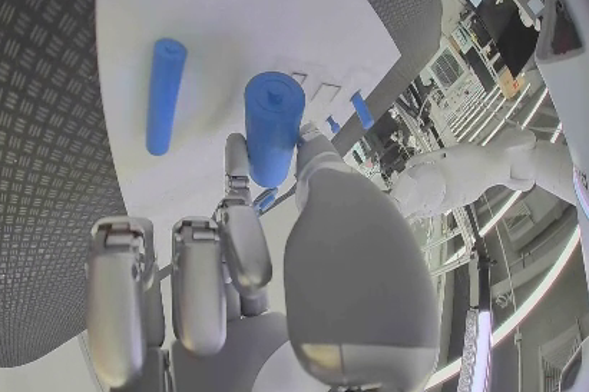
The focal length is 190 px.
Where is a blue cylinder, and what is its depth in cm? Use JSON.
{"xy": [168, 55], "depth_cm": 6.3}
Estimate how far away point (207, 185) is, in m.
0.20
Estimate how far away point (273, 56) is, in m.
0.12
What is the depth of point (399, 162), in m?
1.50
